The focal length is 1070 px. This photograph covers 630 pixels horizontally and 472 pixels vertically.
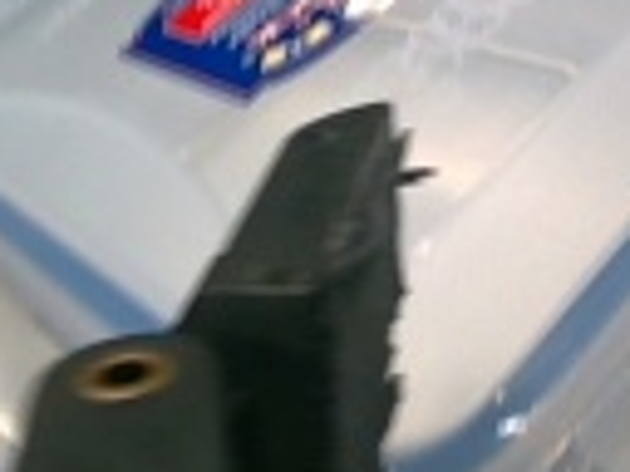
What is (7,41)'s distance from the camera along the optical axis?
223 mm

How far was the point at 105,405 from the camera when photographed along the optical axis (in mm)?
69

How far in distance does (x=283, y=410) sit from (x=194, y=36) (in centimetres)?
12.7

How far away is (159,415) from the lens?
66mm

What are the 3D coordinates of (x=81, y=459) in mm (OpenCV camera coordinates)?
(-12, 12, 64)

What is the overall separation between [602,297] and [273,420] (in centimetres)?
5.1

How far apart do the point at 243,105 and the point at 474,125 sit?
1.68 inches

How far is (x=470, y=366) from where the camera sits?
4.50 inches

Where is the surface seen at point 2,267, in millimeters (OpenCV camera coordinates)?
(-45, 4, 172)

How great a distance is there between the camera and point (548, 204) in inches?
4.93

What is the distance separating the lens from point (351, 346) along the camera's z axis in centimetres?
7.7

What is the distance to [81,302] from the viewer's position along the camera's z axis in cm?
14.3

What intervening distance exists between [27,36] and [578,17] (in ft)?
0.391

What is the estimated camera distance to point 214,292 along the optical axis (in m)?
0.074

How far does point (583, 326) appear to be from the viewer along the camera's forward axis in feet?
0.368

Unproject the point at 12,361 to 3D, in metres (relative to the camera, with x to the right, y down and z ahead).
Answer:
(-0.068, 0.028, 0.269)
